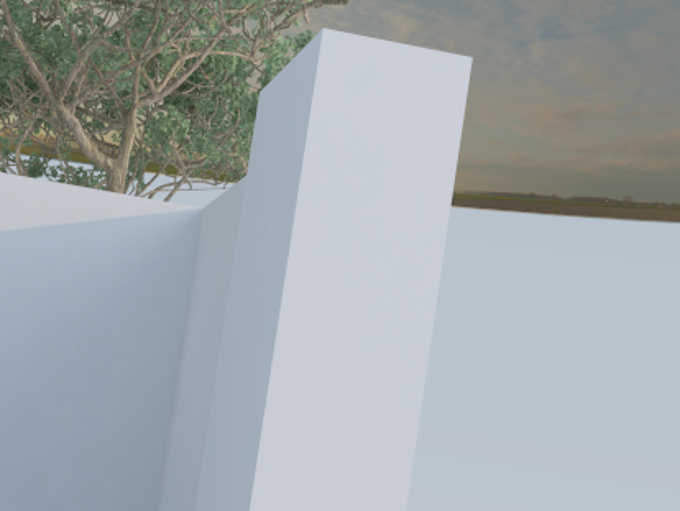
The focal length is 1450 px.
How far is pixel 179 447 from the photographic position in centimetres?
780

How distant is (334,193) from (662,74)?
1715cm

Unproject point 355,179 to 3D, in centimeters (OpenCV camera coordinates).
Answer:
(4, -23, 454)

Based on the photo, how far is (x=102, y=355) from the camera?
827 cm

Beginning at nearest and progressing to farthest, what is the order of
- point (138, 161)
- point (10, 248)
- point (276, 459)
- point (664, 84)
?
point (276, 459)
point (10, 248)
point (138, 161)
point (664, 84)

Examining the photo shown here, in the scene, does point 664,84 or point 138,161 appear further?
point 664,84

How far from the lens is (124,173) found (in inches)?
413

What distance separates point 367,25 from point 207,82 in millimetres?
6483

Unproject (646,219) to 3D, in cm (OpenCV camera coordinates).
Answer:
(416, -47, 2063)

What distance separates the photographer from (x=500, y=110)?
2164 cm

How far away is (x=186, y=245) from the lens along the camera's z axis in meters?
8.45

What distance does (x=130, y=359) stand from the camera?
8.31 meters

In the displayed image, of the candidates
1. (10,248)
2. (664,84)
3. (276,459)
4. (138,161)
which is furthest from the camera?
(664,84)

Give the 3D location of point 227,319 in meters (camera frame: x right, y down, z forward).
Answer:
(-0.41, 0.24, 5.31)

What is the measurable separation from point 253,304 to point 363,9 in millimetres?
17884

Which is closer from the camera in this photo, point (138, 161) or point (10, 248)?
point (10, 248)

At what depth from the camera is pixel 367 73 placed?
4.58 meters

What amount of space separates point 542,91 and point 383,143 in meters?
17.3

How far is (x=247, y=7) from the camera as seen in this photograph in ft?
33.8

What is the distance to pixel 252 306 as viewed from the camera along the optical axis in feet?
16.0

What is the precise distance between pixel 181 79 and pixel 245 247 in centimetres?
579

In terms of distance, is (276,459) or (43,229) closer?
(276,459)

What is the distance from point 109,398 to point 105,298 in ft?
1.90
